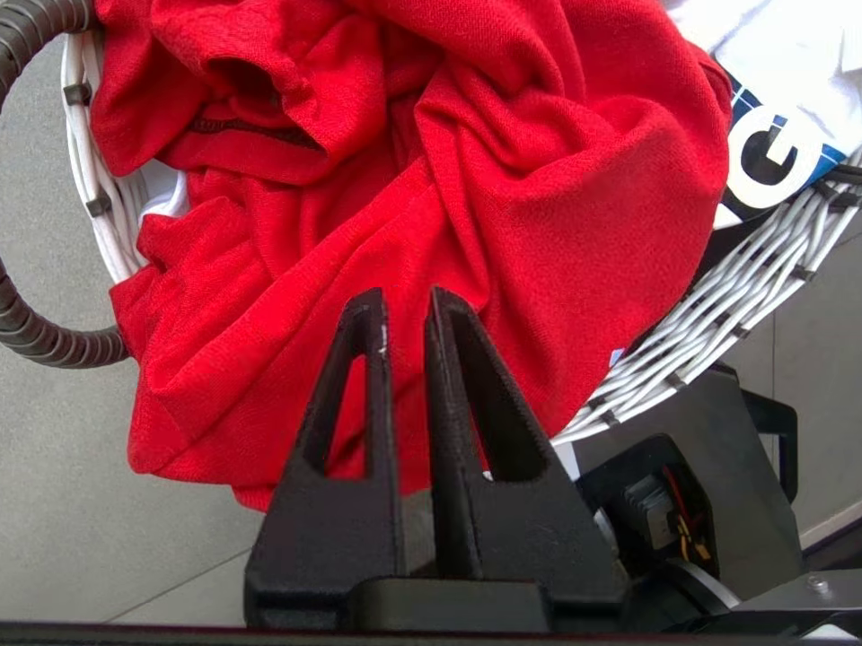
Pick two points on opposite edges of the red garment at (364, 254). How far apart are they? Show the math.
Physical span ≈ 18.3 cm
Edges: (144, 254), (700, 254)
Span in the image = 700 - 144 = 556 px
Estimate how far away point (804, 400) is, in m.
0.868
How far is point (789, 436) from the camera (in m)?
0.568
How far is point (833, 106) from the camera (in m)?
0.246
